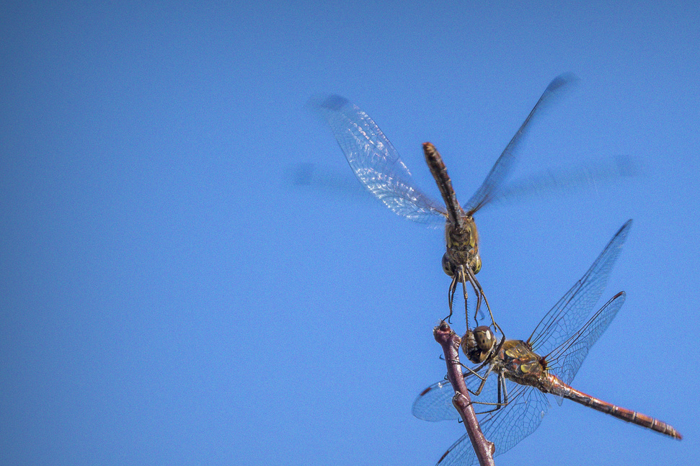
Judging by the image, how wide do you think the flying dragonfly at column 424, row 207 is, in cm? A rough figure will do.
5 centimetres
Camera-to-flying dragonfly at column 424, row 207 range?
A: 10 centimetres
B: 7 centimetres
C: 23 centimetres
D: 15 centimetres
D: 15 centimetres
